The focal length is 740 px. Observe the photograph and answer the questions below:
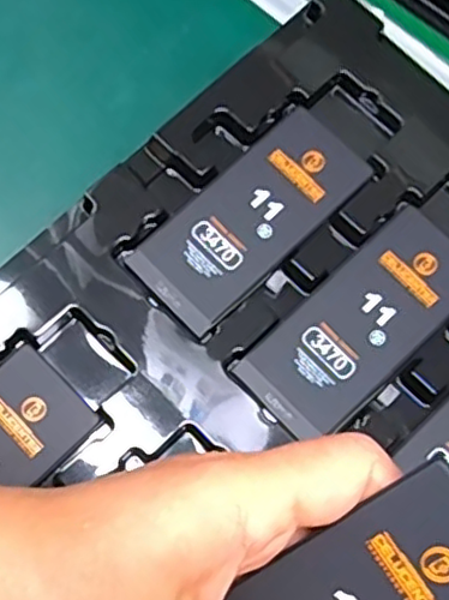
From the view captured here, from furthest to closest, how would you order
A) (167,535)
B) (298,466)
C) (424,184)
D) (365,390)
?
(424,184), (365,390), (298,466), (167,535)

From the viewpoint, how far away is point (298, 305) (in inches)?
11.33

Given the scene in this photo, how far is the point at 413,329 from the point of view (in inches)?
11.32

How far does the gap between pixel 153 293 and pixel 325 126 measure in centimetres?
10.0

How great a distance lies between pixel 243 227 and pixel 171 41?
13.8cm

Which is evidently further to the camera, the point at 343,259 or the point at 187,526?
the point at 343,259

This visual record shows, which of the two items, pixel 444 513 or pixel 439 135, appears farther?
pixel 439 135

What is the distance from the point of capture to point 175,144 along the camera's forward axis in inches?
12.03

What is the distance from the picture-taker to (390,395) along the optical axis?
27.9 centimetres

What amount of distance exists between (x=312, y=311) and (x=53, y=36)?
20.6 cm

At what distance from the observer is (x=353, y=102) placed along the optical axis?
0.318 meters

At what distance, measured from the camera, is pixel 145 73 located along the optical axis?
378 millimetres

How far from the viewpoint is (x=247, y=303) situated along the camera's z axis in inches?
11.28

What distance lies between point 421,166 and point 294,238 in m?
0.059

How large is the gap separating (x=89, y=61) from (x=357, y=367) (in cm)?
21.1

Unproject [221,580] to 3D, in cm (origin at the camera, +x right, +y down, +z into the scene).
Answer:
(-0.1, 6.8, 17.3)

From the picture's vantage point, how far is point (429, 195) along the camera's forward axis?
1.001 ft

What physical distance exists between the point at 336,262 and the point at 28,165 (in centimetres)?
16.2

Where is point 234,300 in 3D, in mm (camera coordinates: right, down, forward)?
(4, 1, 287)

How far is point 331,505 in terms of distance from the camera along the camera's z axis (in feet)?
0.603

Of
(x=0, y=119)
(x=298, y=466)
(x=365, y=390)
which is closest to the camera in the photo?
(x=298, y=466)

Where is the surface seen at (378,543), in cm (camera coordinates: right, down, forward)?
(3.9, 6.2, 18.4)

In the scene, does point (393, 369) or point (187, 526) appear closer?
point (187, 526)
